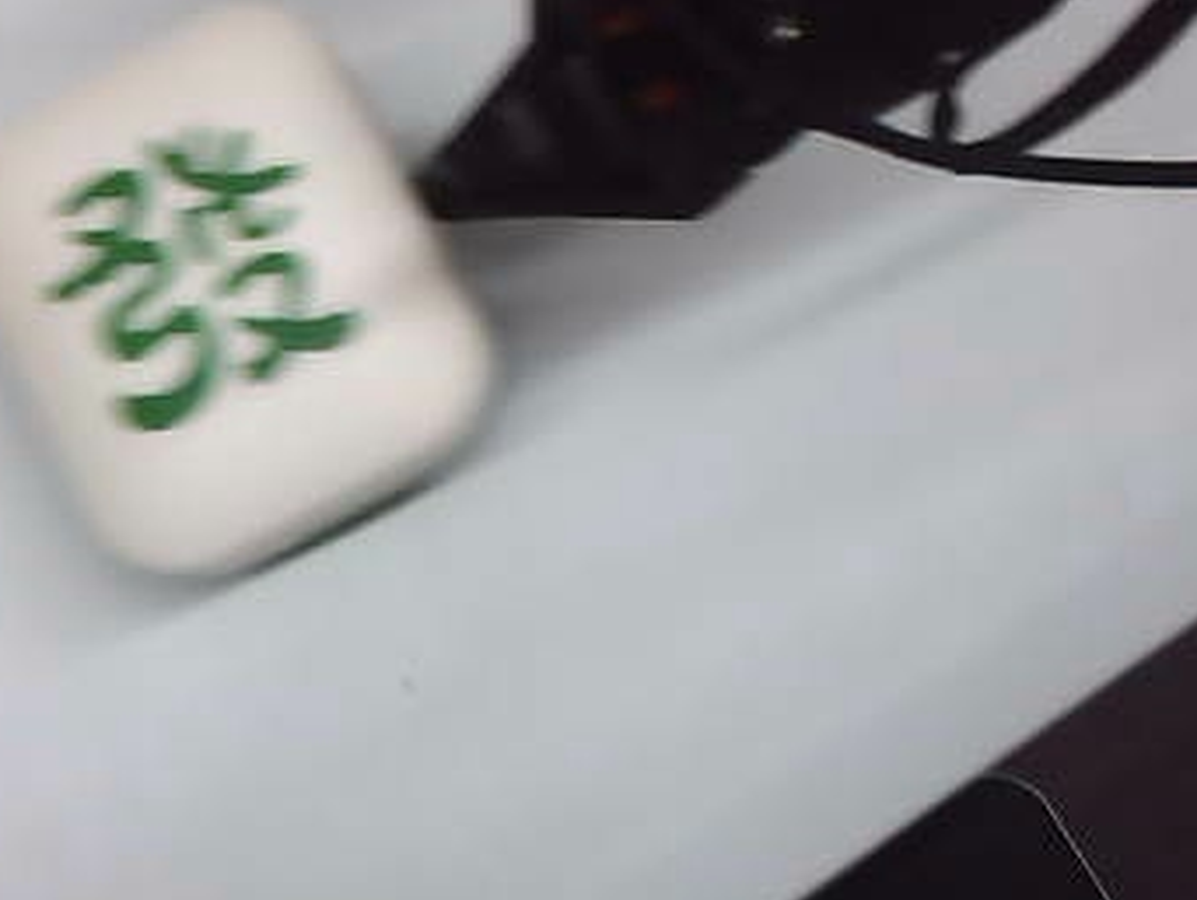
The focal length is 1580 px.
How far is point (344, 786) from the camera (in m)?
0.35
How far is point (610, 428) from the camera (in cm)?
38.5
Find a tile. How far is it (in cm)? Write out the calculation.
Pixel: (218, 281)
Edge pixels: (102, 70), (339, 523)
Apparent size = √((339 - 102)² + (523 - 70)²) = 511 px
Real size ≈ 10.3 cm
Distance from the camera = focal length × real size / apparent size = 1580 × 10.3 / 511 = 31.8 cm
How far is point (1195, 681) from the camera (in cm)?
105.6
